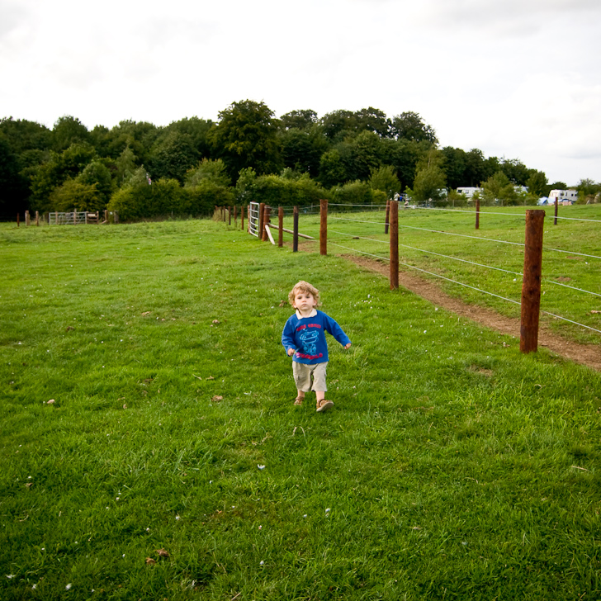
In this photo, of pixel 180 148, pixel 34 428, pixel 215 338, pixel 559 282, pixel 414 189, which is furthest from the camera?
pixel 180 148

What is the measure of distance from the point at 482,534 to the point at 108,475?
113 inches

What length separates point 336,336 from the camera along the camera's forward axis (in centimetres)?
550

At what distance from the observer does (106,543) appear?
341 cm

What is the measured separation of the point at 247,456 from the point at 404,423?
1520 mm

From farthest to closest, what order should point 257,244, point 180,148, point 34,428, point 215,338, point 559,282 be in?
1. point 180,148
2. point 257,244
3. point 559,282
4. point 215,338
5. point 34,428

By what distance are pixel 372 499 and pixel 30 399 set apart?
4089mm

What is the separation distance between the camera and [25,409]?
216 inches

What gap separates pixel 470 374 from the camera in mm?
5861

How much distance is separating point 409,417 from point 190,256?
43.2ft

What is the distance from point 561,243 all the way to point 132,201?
32866 millimetres

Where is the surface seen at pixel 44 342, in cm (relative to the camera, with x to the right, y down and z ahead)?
(-383, 62, 776)

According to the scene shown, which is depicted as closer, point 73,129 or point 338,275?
point 338,275

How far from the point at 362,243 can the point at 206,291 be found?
8799 millimetres

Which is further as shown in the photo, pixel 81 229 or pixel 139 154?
pixel 139 154

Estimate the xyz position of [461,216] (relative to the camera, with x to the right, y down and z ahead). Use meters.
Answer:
(9.90, -5.17, 31.32)

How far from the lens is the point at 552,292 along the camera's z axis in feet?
31.5

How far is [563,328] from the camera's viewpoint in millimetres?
7503

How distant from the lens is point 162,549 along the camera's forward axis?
333 centimetres

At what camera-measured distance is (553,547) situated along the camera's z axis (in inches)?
126

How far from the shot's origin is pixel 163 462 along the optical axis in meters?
4.32

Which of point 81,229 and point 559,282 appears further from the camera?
point 81,229

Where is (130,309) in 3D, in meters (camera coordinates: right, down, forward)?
(-3.18, 0.16, 9.68)
